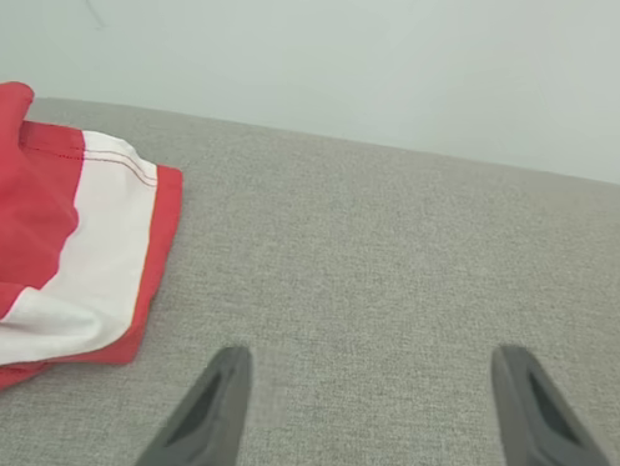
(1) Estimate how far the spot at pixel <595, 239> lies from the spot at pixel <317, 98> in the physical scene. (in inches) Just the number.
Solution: 13.1
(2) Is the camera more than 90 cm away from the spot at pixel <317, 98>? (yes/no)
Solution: no
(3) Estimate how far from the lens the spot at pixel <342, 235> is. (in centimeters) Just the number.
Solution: 33.2
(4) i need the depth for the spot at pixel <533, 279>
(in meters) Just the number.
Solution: 0.316
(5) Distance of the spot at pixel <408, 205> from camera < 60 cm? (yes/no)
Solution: yes
